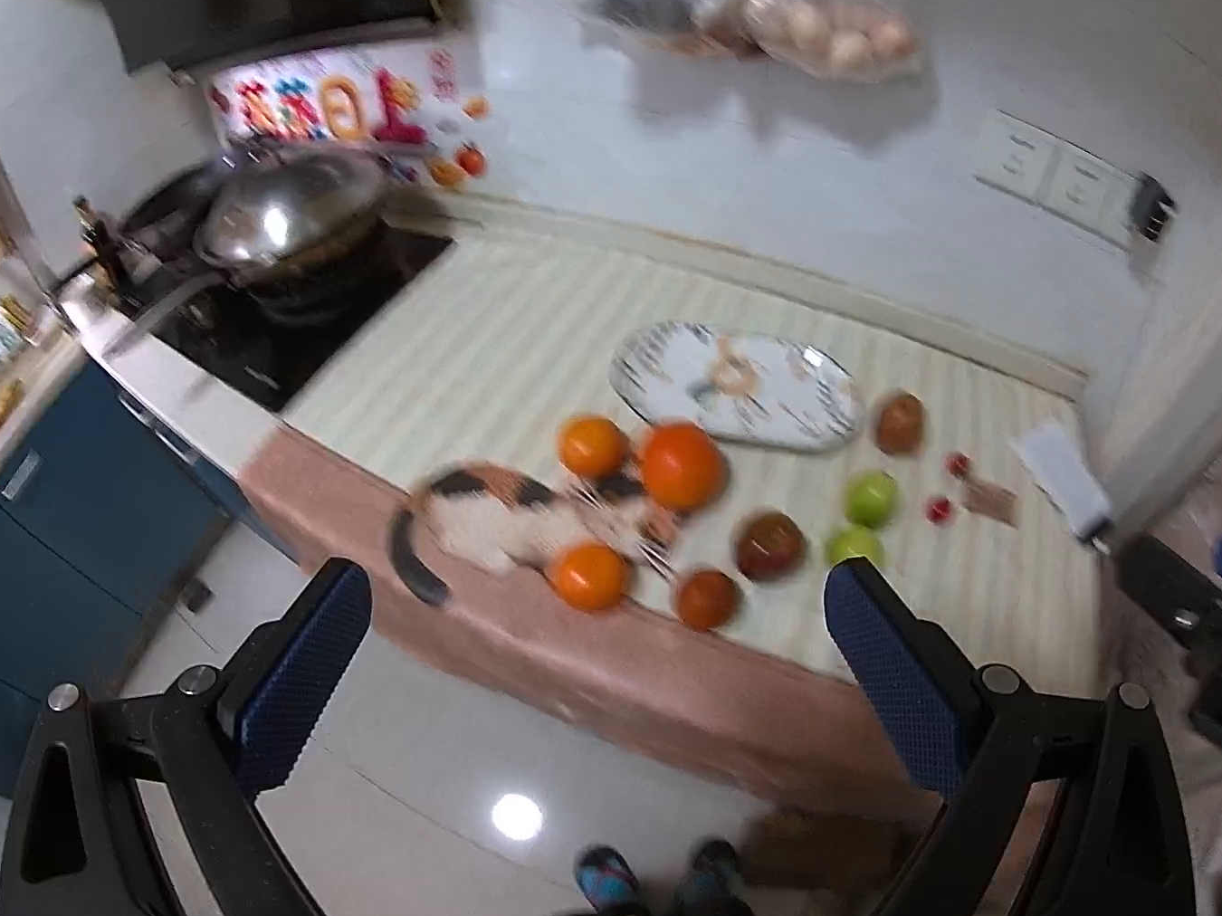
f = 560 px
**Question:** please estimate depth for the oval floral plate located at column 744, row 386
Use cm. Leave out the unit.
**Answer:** 62.3

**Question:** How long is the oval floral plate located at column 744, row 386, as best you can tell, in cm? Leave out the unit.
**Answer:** 28.9

